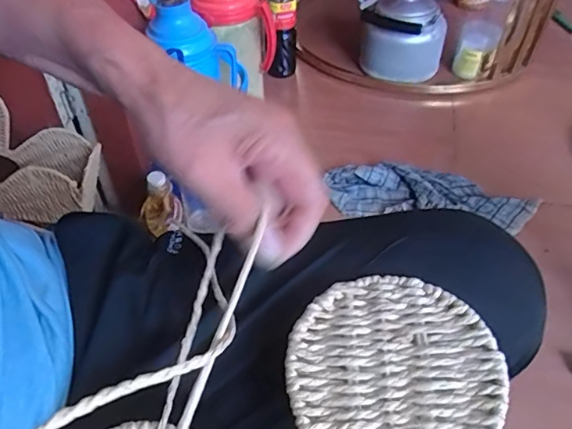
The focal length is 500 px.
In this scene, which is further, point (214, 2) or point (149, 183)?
point (214, 2)

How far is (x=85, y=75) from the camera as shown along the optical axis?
316mm

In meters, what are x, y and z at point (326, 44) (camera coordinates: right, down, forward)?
(0.112, -0.489, 1.453)

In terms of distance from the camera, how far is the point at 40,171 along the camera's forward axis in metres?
0.747

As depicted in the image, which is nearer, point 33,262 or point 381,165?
point 33,262

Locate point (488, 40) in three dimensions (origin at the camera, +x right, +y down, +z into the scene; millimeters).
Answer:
(523, -455, 1346)

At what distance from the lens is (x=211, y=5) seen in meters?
1.043

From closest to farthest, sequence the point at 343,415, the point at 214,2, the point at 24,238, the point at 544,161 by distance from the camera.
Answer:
the point at 343,415
the point at 24,238
the point at 214,2
the point at 544,161

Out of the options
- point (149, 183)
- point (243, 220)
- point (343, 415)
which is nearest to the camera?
point (343, 415)

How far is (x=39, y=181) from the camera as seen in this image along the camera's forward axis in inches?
29.75

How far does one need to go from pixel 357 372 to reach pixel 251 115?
15.5 centimetres

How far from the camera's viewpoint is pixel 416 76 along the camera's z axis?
1352 mm

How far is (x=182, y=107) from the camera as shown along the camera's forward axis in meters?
0.277

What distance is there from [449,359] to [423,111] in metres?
1.166

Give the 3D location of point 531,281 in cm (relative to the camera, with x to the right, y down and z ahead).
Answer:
(15.3, 4.3, 32.2)

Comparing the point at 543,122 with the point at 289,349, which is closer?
the point at 289,349

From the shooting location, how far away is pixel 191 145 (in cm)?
27.9

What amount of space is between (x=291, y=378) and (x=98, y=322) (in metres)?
0.145

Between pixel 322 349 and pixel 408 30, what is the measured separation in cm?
115.5

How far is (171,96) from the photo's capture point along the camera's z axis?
28.0cm

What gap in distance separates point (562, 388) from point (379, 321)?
64.5 cm

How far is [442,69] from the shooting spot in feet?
4.823

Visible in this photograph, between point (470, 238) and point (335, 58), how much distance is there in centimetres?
118.0
